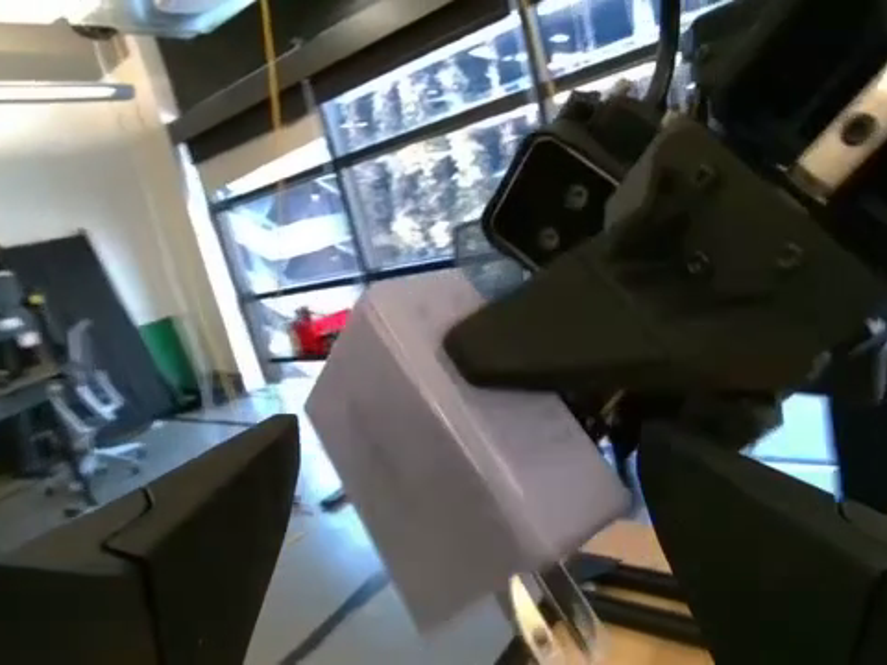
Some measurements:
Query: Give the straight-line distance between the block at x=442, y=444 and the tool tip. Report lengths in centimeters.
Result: approx. 1.1 centimeters
